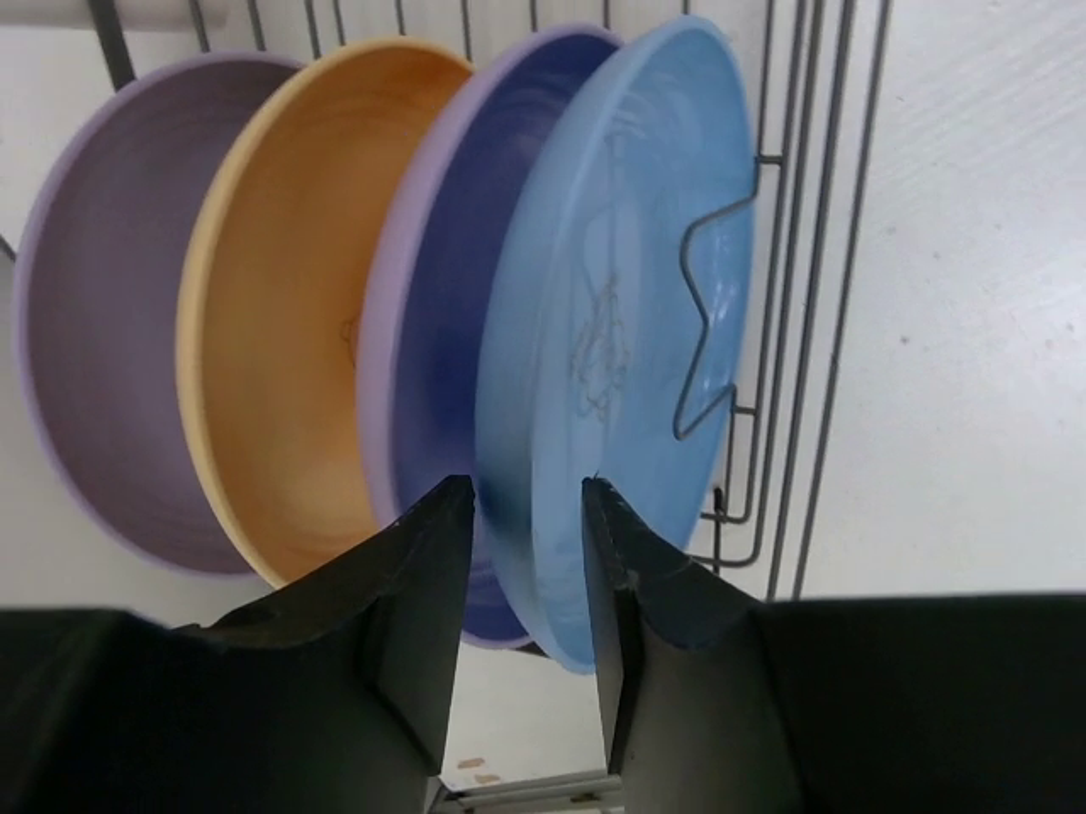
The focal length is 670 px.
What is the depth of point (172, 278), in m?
0.217
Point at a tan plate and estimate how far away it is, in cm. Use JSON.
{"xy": [292, 216], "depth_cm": 18.5}
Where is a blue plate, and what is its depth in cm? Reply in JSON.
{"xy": [594, 323], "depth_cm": 20.3}
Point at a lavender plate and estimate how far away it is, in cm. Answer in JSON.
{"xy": [104, 245], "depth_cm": 19.5}
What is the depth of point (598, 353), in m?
0.210
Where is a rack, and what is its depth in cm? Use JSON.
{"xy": [820, 68], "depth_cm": 25.7}
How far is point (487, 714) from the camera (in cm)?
50.1
